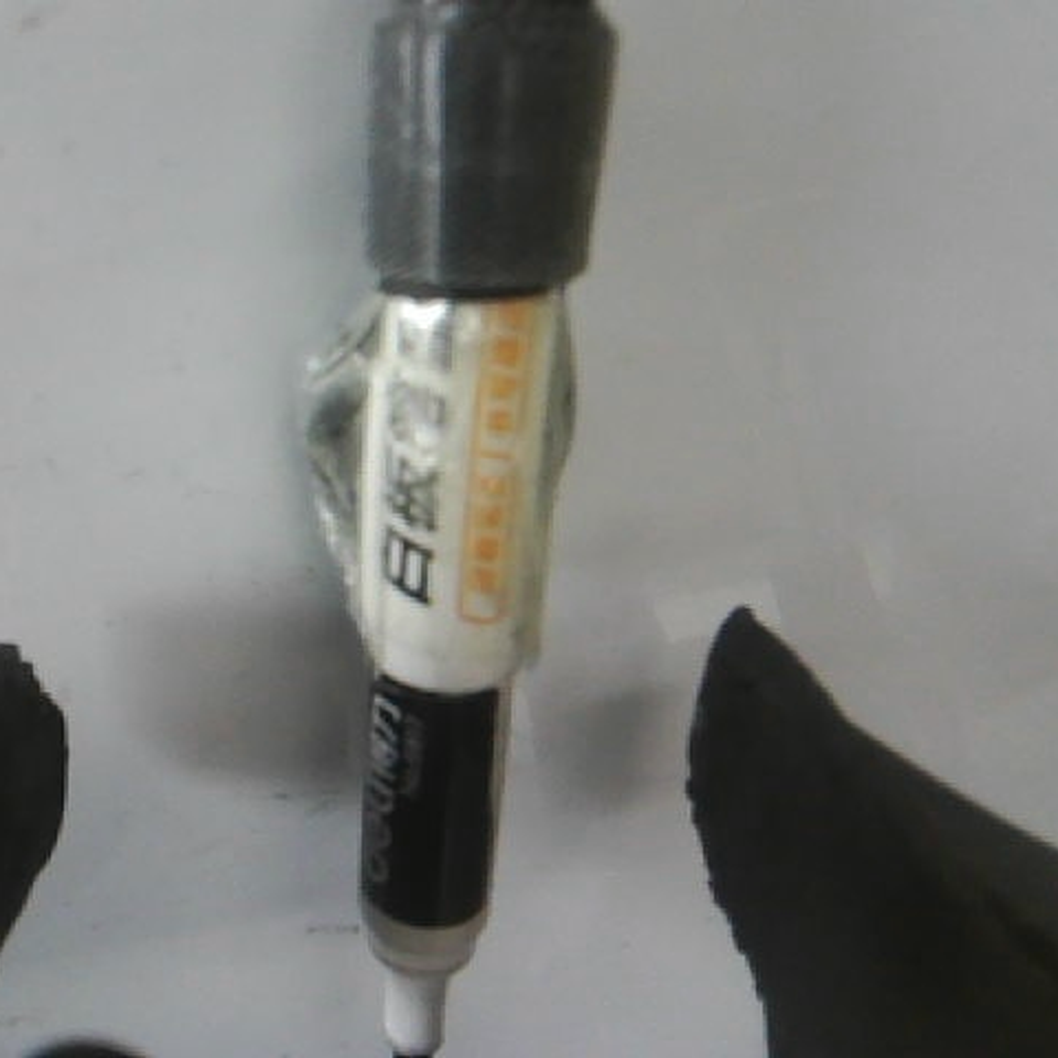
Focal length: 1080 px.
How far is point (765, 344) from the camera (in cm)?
12.4
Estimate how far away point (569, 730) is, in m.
0.14
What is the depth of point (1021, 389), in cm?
13.2
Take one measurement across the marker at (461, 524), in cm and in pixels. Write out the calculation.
Real span ≈ 2.5 cm
Edge pixels: (320, 508), (548, 535)
Span in the image = √((548 - 320)² + (535 - 508)²) = 230 px
